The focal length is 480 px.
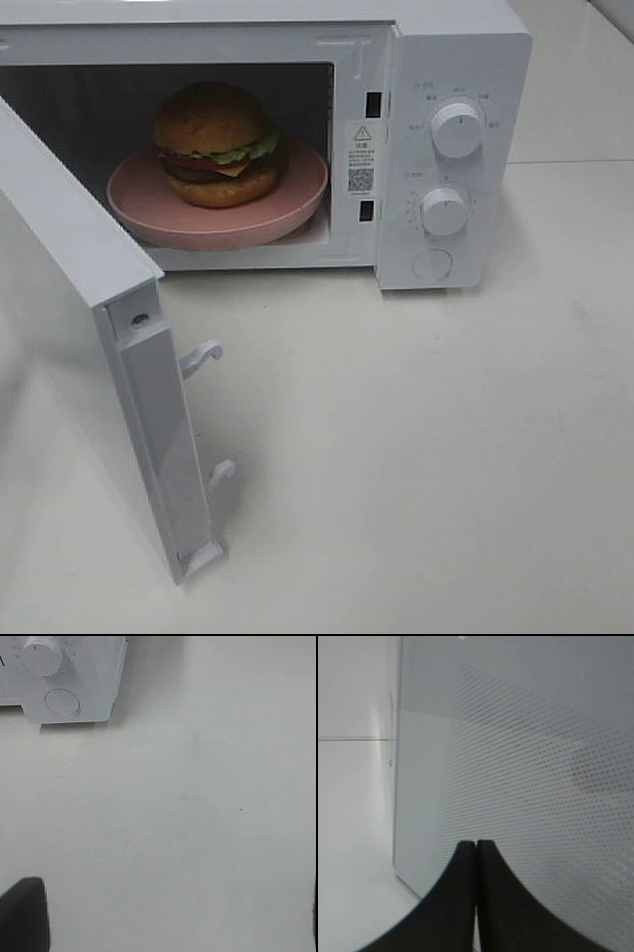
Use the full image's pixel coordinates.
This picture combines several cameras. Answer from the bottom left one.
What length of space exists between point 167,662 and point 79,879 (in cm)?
31.1

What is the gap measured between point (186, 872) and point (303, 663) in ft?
1.037

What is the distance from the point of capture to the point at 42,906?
4.51 inches

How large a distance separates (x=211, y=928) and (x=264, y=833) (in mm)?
99

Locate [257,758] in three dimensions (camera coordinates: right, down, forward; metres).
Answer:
(0.099, -0.035, 0.480)

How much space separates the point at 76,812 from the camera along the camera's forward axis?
1.514 ft

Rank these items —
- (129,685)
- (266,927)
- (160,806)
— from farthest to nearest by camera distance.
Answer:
(129,685), (160,806), (266,927)

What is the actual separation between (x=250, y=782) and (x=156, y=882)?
13.6cm

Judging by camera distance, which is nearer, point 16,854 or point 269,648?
point 16,854

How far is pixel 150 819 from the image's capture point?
0.446 meters

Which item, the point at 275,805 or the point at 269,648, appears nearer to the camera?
the point at 275,805

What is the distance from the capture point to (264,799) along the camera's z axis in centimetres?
44.6

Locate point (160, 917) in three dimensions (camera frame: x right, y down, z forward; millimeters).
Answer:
(2, 96, 381)

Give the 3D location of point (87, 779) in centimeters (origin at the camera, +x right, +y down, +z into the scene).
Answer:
(-7.0, -1.4, 48.8)

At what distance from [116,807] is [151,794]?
3.5 centimetres

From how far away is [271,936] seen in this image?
1.186 ft

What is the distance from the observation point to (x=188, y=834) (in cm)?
43.0

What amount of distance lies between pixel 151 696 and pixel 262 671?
13.6 cm

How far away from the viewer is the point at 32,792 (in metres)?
0.485

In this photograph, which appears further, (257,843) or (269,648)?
(269,648)

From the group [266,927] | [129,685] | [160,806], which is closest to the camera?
[266,927]

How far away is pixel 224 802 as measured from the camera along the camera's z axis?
44.9 cm

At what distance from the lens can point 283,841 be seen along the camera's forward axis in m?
0.414
